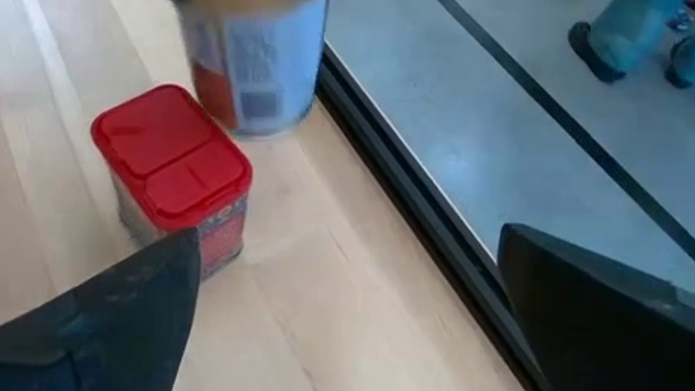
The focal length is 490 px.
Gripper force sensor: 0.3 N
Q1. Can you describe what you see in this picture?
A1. A small container with a red lid stands on a light wooden surface near a larger cylindrical container, with dark gripper fingers at the lower corners and a grey floor beyond a black edge.

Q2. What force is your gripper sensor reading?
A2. The gripper force sensor is reading 0.3 N.

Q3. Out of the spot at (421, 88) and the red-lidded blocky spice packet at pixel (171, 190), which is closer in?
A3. red-lidded blocky spice packet at pixel (171, 190)

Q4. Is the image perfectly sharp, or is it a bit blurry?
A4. A bit blurry

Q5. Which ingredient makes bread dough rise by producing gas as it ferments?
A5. Yeast

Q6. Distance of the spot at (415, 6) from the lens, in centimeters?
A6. 193.2

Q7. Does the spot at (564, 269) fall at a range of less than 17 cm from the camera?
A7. yes

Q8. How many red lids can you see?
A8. One

